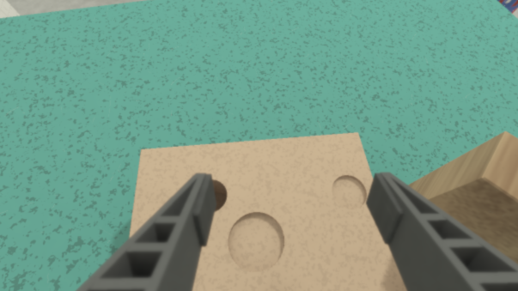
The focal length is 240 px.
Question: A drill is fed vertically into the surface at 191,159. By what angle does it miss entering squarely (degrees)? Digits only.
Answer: 0

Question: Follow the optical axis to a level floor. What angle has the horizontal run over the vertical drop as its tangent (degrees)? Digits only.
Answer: 27

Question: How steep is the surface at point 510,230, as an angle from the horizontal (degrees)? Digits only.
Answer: 90

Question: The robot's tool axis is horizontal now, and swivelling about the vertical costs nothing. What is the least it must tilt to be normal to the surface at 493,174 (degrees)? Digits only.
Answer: 90

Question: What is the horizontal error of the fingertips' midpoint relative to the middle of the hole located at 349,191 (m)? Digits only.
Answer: 0.06

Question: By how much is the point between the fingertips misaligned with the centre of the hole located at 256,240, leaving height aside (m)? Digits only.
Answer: 0.02

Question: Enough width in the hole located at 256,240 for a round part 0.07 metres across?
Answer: no

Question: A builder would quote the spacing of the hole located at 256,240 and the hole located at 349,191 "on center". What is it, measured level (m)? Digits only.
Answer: 0.07

